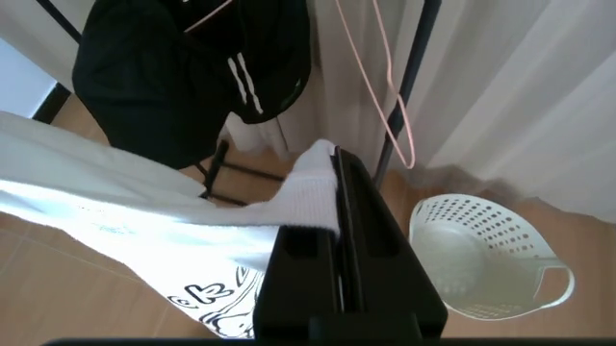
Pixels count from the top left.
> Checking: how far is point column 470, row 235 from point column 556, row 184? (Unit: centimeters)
35.8 cm
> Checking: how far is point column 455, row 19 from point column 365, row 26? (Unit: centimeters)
20.9 cm
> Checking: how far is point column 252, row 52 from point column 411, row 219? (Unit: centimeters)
68.8 cm
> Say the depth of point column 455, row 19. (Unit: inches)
27.3 in
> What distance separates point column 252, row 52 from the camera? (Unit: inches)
24.3 in
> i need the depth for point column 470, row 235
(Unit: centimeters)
128.7 cm
